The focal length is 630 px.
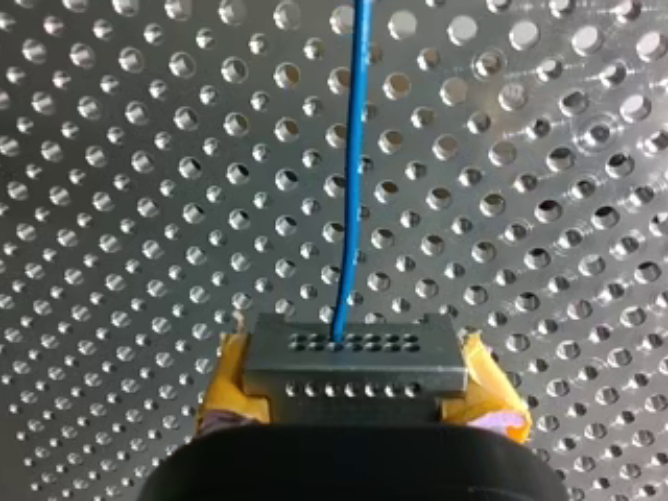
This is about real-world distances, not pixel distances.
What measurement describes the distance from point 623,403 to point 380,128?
0.157 m

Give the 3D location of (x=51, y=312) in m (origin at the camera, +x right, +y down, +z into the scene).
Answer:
(-0.136, 0.030, 0.305)

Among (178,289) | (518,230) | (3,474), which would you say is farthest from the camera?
(3,474)

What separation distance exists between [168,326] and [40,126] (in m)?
0.103

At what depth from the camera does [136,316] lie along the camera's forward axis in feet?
0.973

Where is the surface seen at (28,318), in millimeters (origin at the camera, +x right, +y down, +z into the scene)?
(-150, 33, 313)

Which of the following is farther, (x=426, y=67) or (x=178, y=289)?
(x=178, y=289)

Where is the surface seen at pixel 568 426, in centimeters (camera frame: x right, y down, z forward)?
(10.4, 7.8, 27.6)

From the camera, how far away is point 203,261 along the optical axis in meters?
0.275

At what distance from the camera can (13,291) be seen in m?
0.304

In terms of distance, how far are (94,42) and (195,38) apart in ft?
0.131

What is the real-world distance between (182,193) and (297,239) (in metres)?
0.051

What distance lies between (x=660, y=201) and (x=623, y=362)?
7.2 centimetres

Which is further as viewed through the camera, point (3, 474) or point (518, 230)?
point (3, 474)

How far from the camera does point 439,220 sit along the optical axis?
0.800 ft

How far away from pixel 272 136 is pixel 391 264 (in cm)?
7.0

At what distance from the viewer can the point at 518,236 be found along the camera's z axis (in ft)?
0.791

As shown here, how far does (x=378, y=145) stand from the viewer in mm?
235

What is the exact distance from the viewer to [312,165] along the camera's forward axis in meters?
0.245

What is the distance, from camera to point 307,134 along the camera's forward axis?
9.40 inches

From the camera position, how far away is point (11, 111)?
26.0cm

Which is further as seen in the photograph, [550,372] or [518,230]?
[550,372]

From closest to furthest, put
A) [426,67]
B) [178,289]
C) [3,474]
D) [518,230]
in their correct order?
[426,67]
[518,230]
[178,289]
[3,474]
